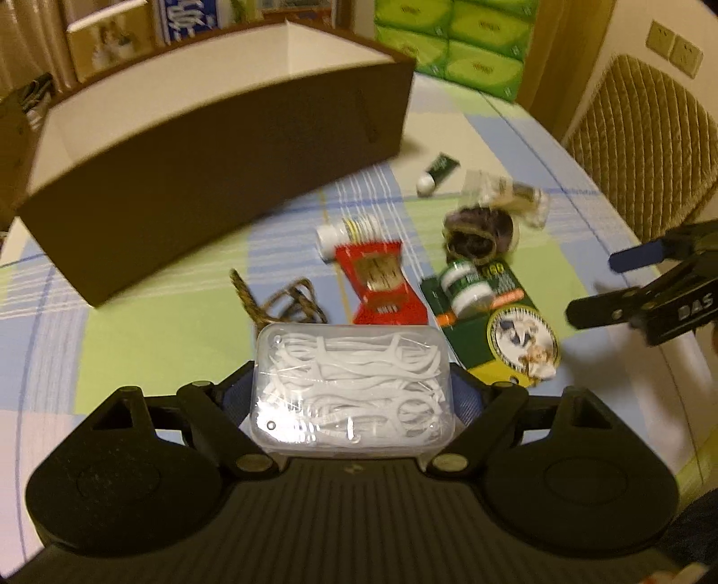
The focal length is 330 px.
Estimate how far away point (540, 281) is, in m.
0.261
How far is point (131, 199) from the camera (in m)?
0.183
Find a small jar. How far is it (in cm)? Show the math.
Position in the image: (470, 294)
Edge pixels: (453, 261), (479, 312)
Size in the image = √((479 − 453)² + (312 − 261)²) = 57 px
Physical size ≈ 4.0 cm
Depth = focal length × physical size ÷ size in the image = 330 × 4.0 ÷ 57 = 23.2 cm
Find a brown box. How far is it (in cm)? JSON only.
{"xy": [168, 152], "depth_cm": 17.9}
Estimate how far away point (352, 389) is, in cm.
11.9
